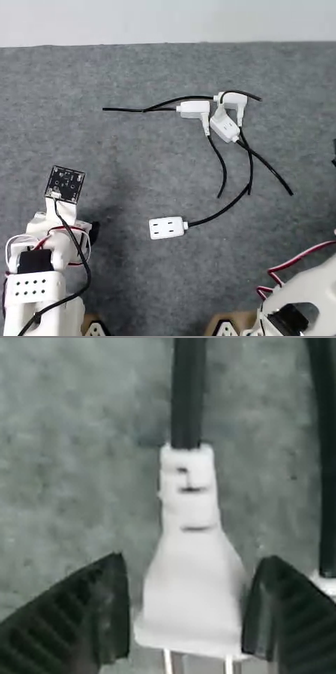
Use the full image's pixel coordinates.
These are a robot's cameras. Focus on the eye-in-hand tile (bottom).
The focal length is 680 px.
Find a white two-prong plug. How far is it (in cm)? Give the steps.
Pixel: (192, 587)
Edge pixels: (146, 573), (247, 577)
Span in the image = sqrt((247 - 146)^2 + (577 - 573)^2) = 101 px
Real span ≈ 1.9 cm
Depth = focal length * real span / span in the image = 680 * 1.9 / 101 = 12.8 cm
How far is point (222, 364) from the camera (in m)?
0.123
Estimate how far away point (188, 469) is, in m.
0.124
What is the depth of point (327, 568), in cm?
13.8
